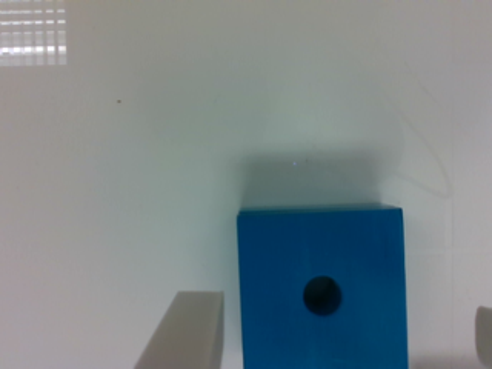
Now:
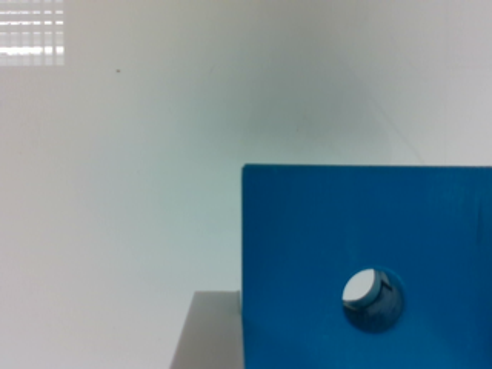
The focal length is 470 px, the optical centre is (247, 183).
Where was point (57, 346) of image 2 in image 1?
[62, 349]
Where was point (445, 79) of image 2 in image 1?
[454, 77]
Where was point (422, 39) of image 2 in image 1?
[431, 36]
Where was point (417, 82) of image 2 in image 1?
[426, 80]
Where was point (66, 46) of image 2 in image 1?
[68, 48]
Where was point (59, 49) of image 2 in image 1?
[61, 49]
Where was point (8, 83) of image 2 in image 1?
[10, 84]
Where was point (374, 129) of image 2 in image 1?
[382, 129]
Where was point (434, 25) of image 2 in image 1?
[443, 22]
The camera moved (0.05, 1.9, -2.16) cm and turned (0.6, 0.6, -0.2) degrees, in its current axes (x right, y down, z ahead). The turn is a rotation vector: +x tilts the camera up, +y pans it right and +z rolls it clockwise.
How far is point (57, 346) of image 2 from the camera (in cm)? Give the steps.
In image 1: (62, 349)
Lens distortion: small
Without the rotation = (62, 349) rotated by (-0.6, -0.6, 0.2) degrees = (55, 355)
Disparity in y = 355 − 346 = 9 px, too small to triangulate
Estimated depth ≈ 146.2 cm
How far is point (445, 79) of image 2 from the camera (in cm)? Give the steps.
In image 1: (454, 77)
Lens distortion: small
Without the rotation = (454, 77) rotated by (-0.6, -0.6, 0.2) degrees = (448, 83)
Disparity in y = 83 − 79 = 4 px, too small to triangulate
Estimated depth ≈ 144.2 cm
